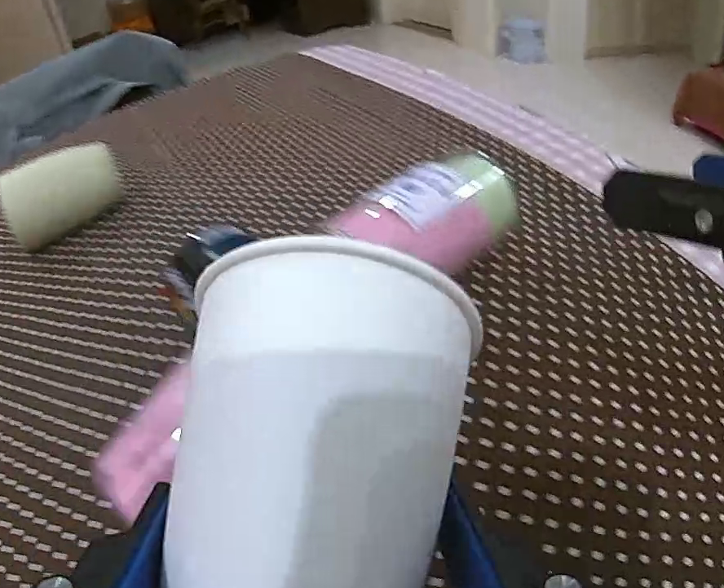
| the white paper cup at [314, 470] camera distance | 8.1 cm |
